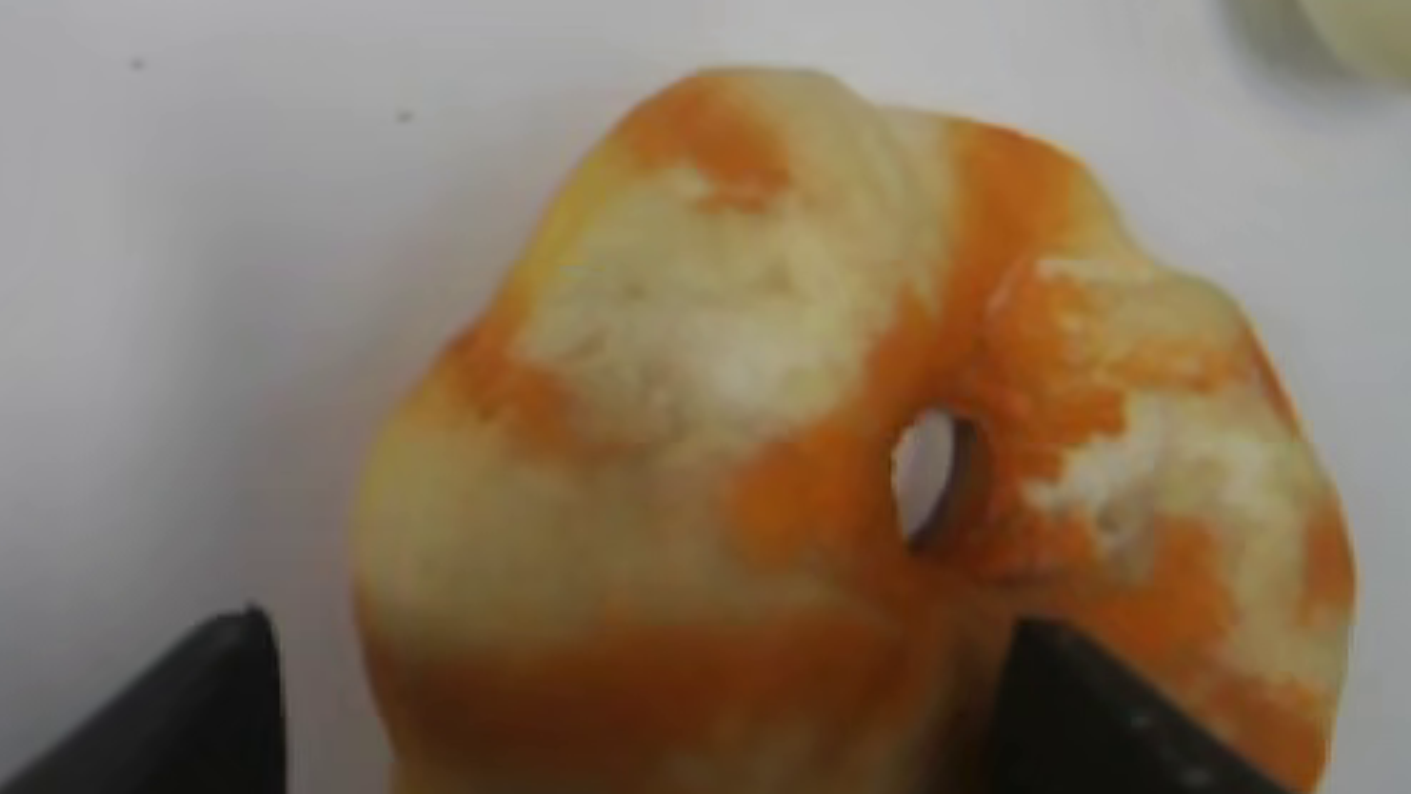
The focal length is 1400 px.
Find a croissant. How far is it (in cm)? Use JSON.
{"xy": [835, 566], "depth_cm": 10.3}
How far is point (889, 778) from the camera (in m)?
0.102
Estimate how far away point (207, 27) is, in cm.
11.9
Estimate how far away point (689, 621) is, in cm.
9.8
